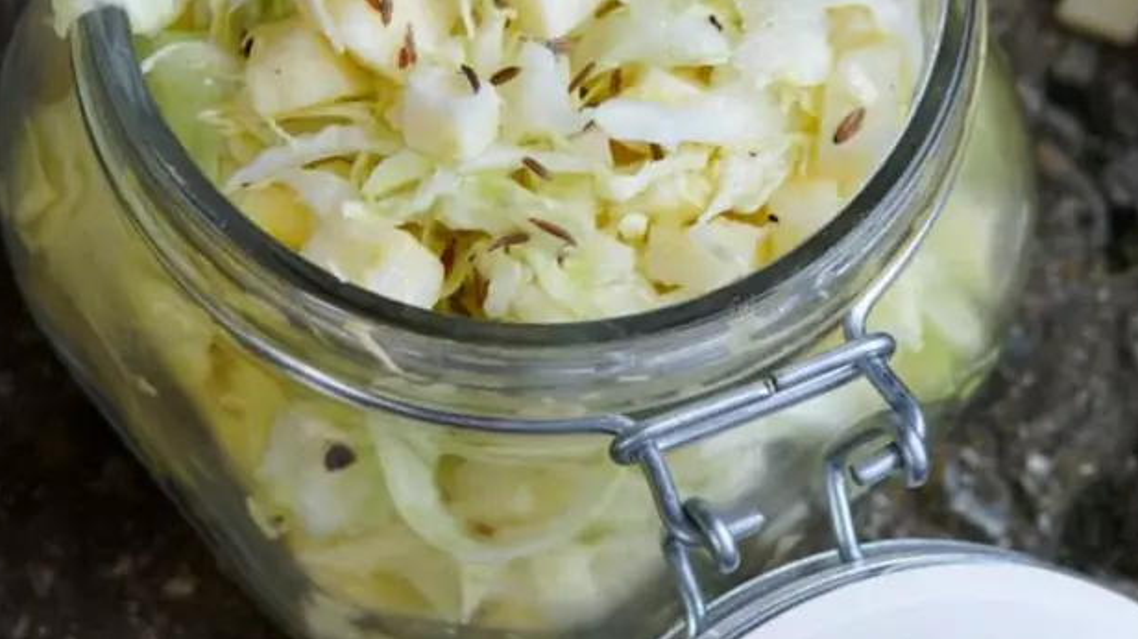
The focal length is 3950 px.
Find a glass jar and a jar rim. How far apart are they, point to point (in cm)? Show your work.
Glass jar: at (457, 409), depth ~ 40.3 cm
Jar rim: at (488, 333), depth ~ 38.9 cm
Difference in the image plane ~ 0.9 cm
Depth difference = 40.3 - 38.9 = 1.4 cm
Straight-line distance = sqrt(difference in the image plane**2 + depth difference**2) = sqrt(0.9**2 + 1.4**2) = 1.7 cm
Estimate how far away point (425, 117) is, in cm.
39.6
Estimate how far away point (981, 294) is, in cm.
44.9
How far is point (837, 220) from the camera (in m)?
0.397
